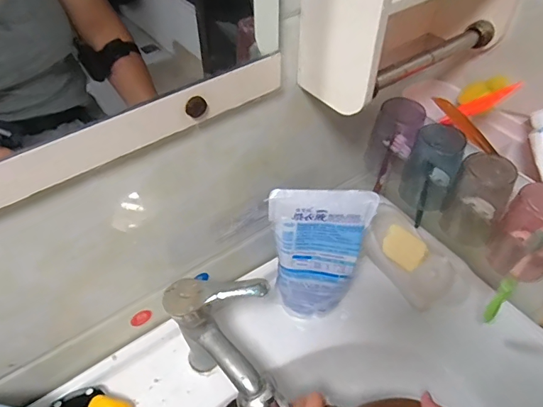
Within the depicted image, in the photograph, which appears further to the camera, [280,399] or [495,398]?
[495,398]

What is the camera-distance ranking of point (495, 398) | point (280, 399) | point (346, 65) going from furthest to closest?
1. point (495, 398)
2. point (280, 399)
3. point (346, 65)

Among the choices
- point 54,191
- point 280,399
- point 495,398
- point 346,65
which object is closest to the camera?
point 54,191

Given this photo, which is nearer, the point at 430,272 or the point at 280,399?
the point at 280,399

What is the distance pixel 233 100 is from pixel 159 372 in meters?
0.378

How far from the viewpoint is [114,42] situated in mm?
848

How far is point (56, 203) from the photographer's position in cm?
38.8

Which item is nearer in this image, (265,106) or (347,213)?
(265,106)

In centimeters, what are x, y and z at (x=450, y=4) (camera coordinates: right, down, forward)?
(21.6, -24.1, 54.6)

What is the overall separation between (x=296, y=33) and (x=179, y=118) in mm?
154

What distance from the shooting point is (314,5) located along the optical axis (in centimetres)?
41.8

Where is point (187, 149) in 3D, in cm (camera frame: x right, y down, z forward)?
(-8.7, -5.5, 44.7)

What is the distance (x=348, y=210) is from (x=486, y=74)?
243mm

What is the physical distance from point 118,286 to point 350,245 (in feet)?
0.953

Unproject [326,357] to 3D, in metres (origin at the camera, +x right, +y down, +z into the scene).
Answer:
(0.079, 0.221, 0.639)

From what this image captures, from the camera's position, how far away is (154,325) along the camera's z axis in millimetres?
596

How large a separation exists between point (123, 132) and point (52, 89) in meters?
0.574

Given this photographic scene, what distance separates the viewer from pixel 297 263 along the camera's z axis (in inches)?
22.73

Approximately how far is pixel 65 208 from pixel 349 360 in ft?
1.467

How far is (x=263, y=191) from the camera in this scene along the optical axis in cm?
57.4

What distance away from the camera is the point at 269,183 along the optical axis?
57.2cm

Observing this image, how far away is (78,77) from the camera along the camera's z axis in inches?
36.63

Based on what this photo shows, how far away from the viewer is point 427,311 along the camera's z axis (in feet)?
2.179
